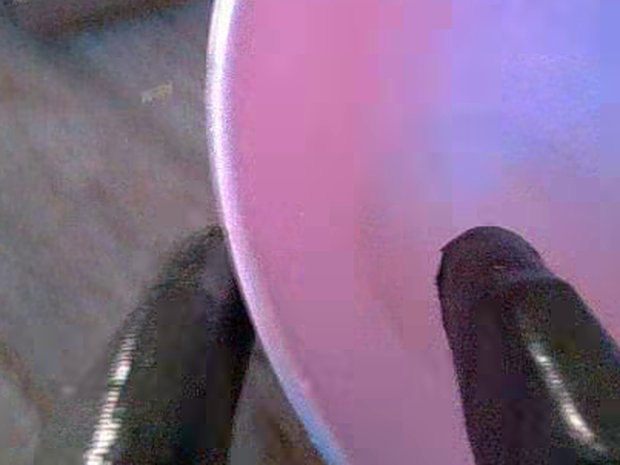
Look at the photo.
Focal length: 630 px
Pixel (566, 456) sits 61 mm from the camera.
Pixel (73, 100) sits 150 mm from the camera.
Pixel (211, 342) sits 69 mm from the camera.
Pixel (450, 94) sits 139 mm from the camera.
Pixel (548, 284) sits 75 mm from the camera.
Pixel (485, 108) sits 141 mm from the camera.
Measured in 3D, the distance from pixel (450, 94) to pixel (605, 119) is 39 mm.
